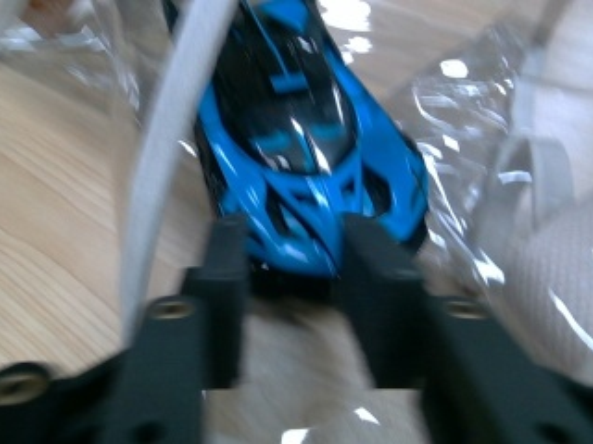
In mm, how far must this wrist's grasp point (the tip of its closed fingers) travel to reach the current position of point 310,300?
24

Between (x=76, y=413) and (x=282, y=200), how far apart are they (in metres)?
0.066

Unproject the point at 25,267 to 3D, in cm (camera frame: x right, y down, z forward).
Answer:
(-9.0, 1.5, 12.5)

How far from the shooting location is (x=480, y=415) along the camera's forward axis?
0.052 m

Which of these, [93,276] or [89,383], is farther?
[93,276]

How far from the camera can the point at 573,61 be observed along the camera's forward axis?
0.841ft

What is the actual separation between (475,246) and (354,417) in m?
0.079

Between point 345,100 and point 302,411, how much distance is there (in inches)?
3.55

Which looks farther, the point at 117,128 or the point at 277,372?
the point at 117,128

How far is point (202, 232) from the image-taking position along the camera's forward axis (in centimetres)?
14.3

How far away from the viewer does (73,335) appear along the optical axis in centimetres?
11.3

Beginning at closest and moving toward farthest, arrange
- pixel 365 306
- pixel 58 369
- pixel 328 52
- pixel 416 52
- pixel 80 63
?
pixel 365 306 < pixel 58 369 < pixel 328 52 < pixel 80 63 < pixel 416 52

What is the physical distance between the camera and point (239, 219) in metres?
0.096

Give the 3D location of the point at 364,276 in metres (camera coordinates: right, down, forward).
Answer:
(0.013, 0.011, 0.080)

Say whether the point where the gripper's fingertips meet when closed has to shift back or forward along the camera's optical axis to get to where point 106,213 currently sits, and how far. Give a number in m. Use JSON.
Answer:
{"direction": "forward", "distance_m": 0.030}

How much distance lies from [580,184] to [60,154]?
0.221 m

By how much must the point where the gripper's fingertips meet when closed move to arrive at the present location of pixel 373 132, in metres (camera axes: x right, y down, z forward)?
(0.024, -0.033, 0.009)

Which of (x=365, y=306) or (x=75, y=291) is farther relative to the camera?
(x=75, y=291)

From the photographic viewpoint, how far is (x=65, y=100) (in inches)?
7.11

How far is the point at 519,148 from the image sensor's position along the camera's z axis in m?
0.194

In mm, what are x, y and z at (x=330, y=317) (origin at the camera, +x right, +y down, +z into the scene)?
(10, 29, 125)

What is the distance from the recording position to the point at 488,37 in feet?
0.871

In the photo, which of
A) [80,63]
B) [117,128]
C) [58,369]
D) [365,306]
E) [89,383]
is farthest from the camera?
[80,63]

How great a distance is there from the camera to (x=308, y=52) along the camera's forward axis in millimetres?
129

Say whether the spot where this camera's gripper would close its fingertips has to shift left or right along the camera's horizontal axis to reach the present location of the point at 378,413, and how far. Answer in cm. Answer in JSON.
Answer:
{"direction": "right", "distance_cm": 2.4}

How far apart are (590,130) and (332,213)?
0.179m

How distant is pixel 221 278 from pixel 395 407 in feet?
0.237
